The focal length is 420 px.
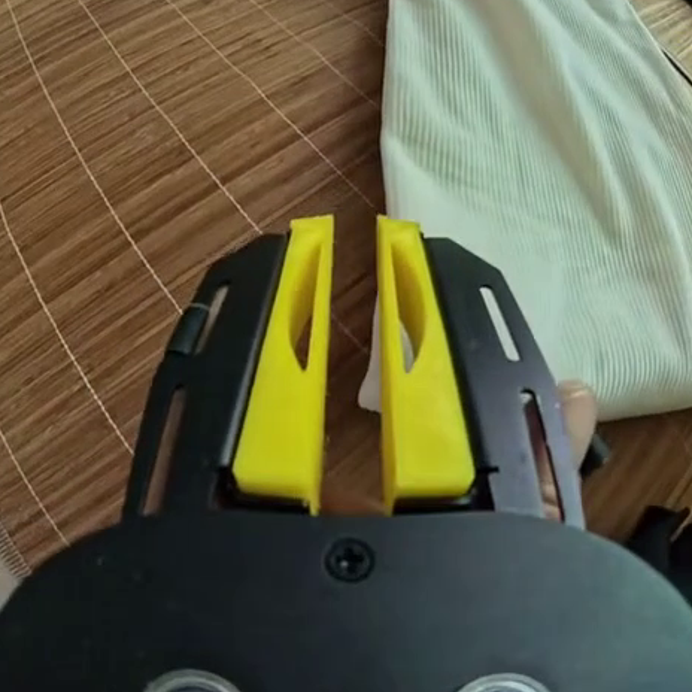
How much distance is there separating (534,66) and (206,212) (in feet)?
1.069

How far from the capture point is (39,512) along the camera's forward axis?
24.5cm

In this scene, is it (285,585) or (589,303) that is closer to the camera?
(285,585)

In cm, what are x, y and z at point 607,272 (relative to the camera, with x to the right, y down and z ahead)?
(21.3, -4.9, 29.9)

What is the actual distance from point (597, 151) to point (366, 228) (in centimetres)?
22.0

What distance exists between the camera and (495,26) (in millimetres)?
309

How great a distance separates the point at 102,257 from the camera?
280mm

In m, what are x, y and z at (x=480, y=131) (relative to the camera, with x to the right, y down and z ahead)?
(0.113, -0.170, 0.301)

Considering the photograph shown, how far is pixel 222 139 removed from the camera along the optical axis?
307 millimetres

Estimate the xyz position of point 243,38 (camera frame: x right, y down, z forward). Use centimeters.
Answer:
(-10.4, -29.1, 32.5)

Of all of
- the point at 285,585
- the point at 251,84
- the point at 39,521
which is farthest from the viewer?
the point at 251,84

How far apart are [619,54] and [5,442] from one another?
67.9 cm

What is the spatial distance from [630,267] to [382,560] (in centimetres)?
34.8

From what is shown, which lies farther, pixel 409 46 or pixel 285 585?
pixel 409 46

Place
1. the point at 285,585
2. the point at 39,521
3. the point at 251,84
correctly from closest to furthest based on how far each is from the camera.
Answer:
1. the point at 285,585
2. the point at 39,521
3. the point at 251,84

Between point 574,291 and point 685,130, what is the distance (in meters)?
0.268

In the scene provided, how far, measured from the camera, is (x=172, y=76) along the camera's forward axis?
30.9 cm

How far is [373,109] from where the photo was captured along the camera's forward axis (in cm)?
32.8

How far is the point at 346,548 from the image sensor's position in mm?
59

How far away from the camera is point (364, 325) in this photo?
0.978 ft

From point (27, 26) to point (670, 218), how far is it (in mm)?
706

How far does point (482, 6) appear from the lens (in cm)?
30.6

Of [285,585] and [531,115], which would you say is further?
[531,115]
